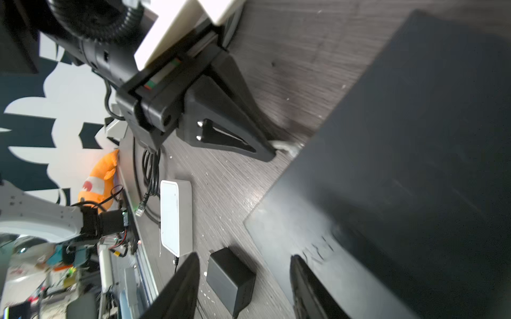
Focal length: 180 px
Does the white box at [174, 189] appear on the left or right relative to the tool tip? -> Left
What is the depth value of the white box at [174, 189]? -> 0.270m
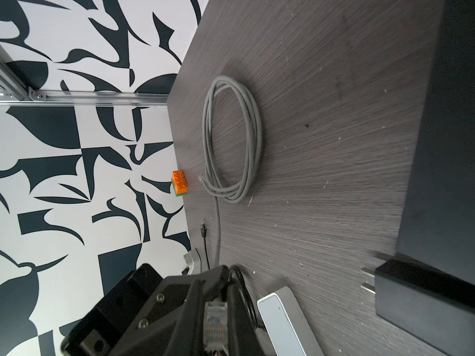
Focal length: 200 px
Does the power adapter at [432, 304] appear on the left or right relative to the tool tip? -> Right
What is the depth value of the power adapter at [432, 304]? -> 0.117m
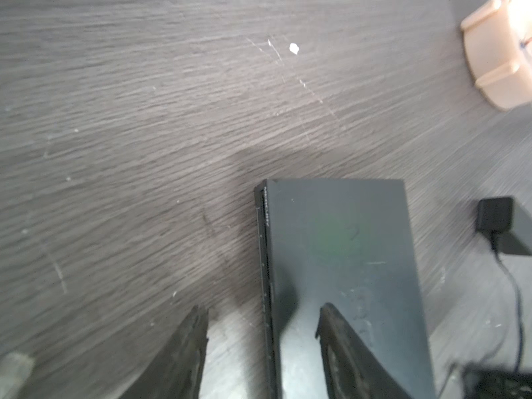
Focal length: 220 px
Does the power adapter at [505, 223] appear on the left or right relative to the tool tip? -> Right
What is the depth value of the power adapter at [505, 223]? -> 0.205m
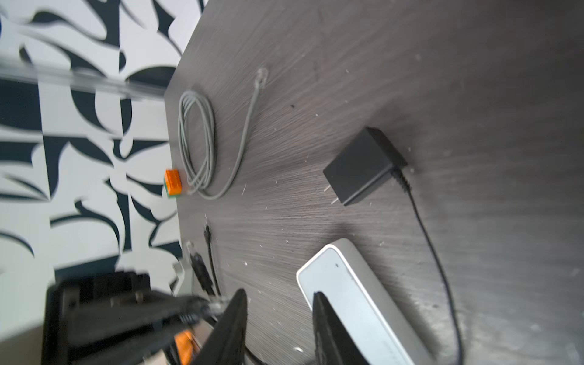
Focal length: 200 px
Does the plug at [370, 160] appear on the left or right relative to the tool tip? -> Right
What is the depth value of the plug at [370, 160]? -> 0.144m
